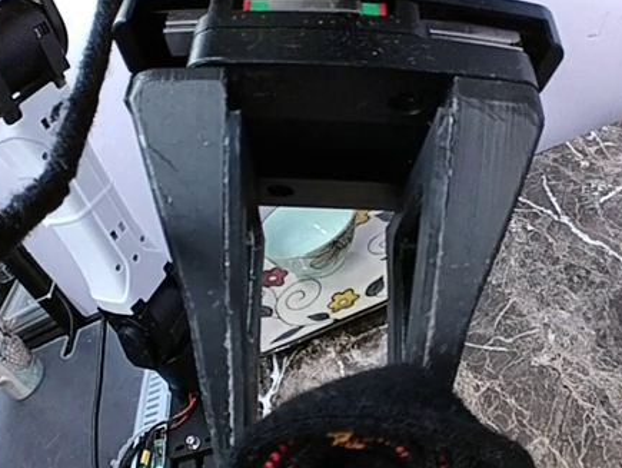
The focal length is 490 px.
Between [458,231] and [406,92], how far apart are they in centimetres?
2.9

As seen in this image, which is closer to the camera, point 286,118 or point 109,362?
point 286,118

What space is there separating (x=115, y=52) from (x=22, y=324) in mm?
539

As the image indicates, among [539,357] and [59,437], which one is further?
[59,437]

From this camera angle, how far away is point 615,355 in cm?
33.7

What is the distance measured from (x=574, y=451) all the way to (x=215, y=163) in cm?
33.8

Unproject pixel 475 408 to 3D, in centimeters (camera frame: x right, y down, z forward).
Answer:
(13.1, 13.8, 35.9)

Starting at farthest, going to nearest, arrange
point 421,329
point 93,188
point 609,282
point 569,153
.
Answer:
1. point 569,153
2. point 609,282
3. point 93,188
4. point 421,329

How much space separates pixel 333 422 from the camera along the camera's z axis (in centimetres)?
6.0

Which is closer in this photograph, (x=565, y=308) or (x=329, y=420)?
(x=329, y=420)

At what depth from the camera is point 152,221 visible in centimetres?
65.2

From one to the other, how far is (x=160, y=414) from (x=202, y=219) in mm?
467

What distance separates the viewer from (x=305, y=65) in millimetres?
87

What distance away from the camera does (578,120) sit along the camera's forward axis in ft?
2.003

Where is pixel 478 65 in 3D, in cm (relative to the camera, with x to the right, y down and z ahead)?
(3.2, -3.3, 8.8)

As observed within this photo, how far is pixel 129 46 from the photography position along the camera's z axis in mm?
98

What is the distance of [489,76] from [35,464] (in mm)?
635

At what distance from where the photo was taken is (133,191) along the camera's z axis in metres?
0.624

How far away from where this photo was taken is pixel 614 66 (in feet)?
1.897

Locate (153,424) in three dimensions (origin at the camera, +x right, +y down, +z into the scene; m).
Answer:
(-0.170, 0.200, 0.478)

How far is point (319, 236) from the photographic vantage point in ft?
1.787

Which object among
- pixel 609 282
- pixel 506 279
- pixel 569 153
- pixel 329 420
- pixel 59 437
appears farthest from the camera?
pixel 569 153

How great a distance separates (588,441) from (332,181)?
30.2 cm
